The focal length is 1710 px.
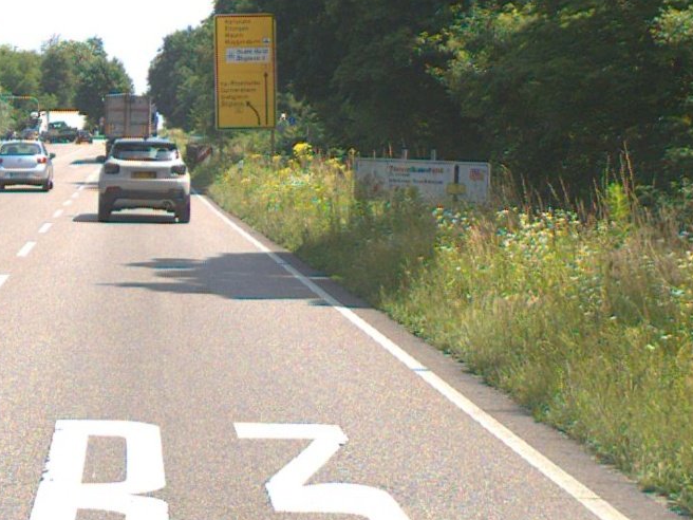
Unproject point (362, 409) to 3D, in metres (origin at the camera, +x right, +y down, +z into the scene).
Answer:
(0.09, 0.83, 10.08)

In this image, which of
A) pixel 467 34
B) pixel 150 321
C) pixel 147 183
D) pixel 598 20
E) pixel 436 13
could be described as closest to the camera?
pixel 150 321

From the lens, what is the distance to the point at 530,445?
8.98m

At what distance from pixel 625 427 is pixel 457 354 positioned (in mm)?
4071

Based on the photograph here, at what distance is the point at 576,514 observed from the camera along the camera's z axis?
7355mm

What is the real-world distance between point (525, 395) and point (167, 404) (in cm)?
225

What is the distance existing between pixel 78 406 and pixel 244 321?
181 inches

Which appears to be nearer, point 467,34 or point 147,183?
point 147,183

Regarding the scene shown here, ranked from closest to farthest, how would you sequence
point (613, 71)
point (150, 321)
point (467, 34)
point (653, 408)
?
point (653, 408), point (150, 321), point (613, 71), point (467, 34)

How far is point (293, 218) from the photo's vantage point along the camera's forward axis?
84.9 ft

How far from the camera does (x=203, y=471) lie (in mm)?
7979

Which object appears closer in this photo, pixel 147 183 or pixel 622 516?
pixel 622 516

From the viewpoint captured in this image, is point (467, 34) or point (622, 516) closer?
point (622, 516)

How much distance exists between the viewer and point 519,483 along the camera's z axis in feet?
26.5

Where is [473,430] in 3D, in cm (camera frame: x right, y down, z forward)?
(68, 87, 941)

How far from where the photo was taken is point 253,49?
58341mm

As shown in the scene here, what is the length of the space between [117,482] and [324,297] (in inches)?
364

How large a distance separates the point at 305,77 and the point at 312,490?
162 ft

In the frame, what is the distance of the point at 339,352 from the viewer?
12554mm

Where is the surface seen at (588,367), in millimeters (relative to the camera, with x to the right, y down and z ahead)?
(1379, 580, 10047)

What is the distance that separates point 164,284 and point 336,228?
5575 mm

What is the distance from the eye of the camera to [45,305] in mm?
15195

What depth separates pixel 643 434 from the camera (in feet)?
28.1
